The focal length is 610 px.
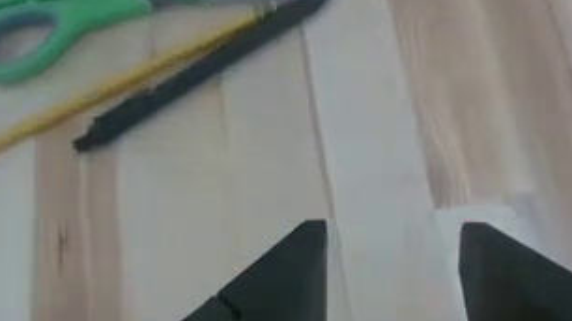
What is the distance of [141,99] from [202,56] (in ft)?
0.118

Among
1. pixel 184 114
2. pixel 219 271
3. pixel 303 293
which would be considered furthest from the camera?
pixel 184 114

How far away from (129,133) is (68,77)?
0.152 ft

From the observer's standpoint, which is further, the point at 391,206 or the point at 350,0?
the point at 350,0

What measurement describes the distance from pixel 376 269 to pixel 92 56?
0.571 ft

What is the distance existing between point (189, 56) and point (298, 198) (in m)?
0.092

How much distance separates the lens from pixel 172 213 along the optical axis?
0.905 ft

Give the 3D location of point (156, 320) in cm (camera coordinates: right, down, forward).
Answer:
(-5.3, 6.6, 26.0)

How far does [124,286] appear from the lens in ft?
0.876

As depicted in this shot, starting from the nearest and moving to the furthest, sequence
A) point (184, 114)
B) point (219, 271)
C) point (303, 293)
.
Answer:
point (303, 293)
point (219, 271)
point (184, 114)

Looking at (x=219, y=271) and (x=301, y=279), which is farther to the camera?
(x=219, y=271)

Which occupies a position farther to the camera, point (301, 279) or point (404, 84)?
point (404, 84)

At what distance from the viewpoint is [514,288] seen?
7.9 cm

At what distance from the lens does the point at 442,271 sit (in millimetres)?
252

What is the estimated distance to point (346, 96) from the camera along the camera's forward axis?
0.286 meters

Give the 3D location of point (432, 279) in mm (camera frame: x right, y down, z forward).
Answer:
(62, 49, 252)

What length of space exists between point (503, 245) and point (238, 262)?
18.3 cm

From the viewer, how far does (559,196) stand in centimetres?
25.7

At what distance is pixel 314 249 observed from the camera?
9.3 centimetres

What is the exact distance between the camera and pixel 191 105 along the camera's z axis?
0.294m

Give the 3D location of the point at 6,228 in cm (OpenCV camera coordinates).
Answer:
(-12.4, 3.0, 28.3)

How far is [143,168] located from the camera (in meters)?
0.285

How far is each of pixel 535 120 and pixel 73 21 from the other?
8.98 inches
